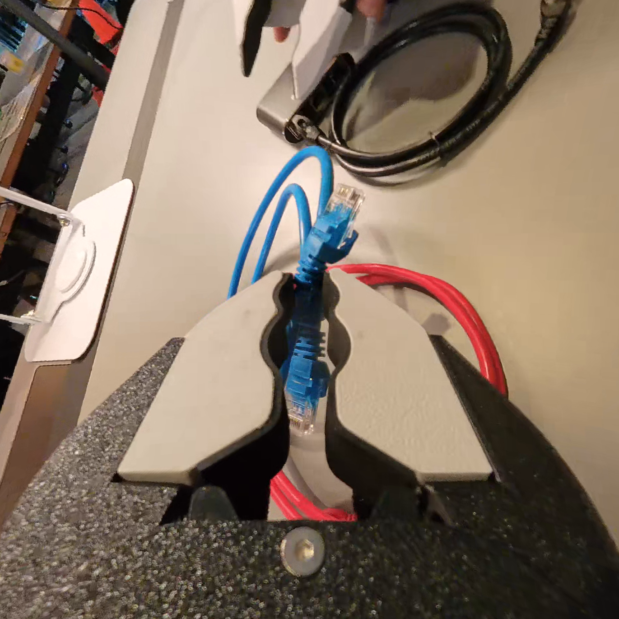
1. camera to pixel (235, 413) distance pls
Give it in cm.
7.4cm
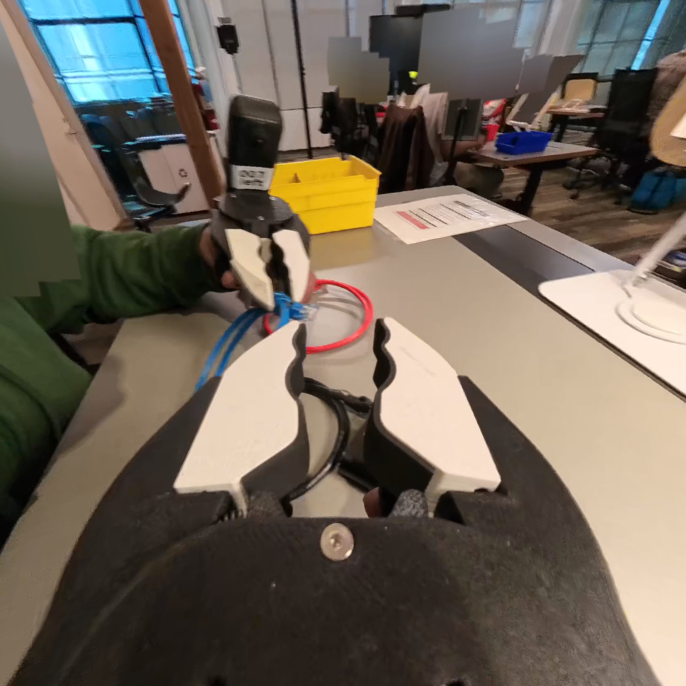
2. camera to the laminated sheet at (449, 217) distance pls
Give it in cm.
63.6cm
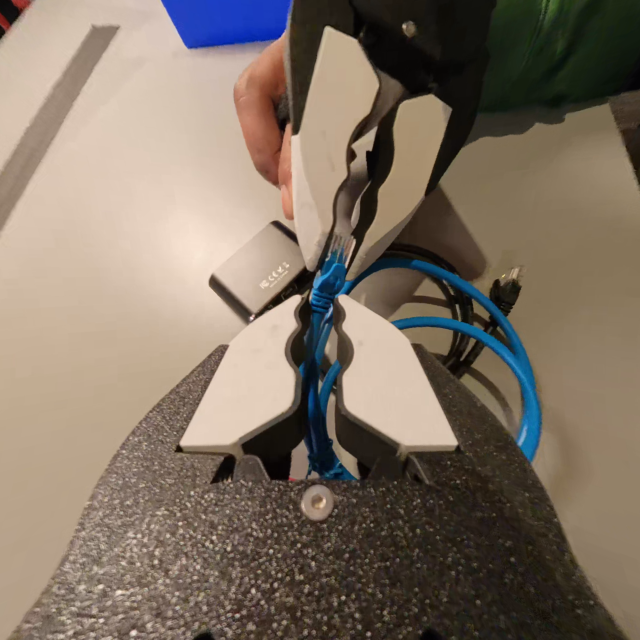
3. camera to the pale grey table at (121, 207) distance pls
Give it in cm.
26.2cm
